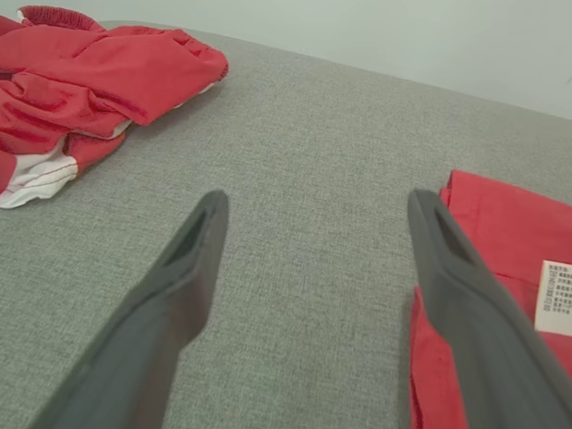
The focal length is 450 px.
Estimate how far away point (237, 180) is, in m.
0.266
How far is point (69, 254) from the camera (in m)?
0.211
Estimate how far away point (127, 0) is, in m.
0.645
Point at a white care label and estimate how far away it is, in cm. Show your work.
Location: (568, 280)
Edges: (559, 333), (570, 264)
Apparent span = √((570 - 559)² + (333 - 264)²) = 70 px
Actual span ≈ 3.2 cm
Distance = focal length × actual span / apparent span = 450 × 3.2 / 70 = 20.6 cm
